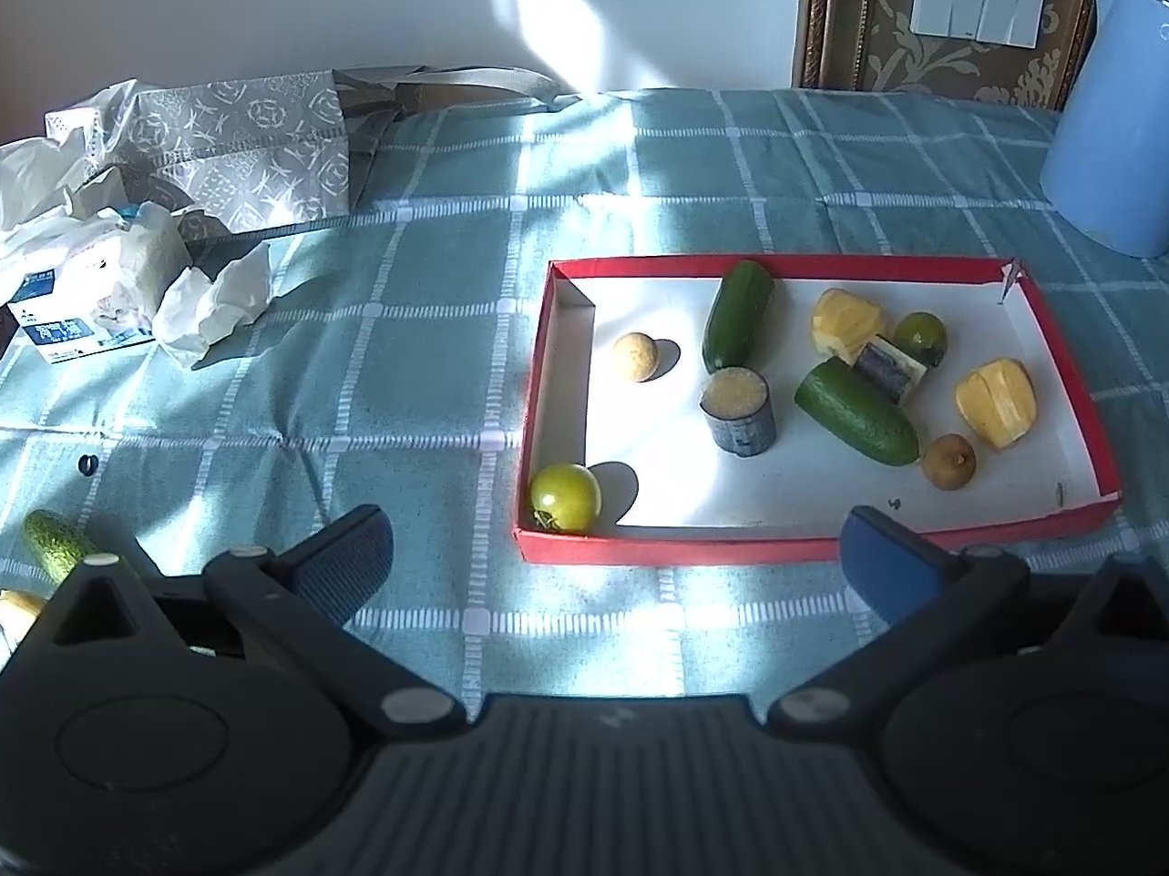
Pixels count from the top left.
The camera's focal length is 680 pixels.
Input: Suppose a coordinate system puts the blue kettle at pixel x=1137, y=139 at a lower x than the green tomato at pixel x=565, y=497. Toward which image side, right or left, does x increase?
A. right B. left
Output: B
Input: Suppose the blue kettle at pixel x=1137, y=139 and the green tomato at pixel x=565, y=497 switched positions. On which side of the green tomato at pixel x=565, y=497 would the blue kettle at pixel x=1137, y=139 then be, left or right?
A. right B. left
Output: B
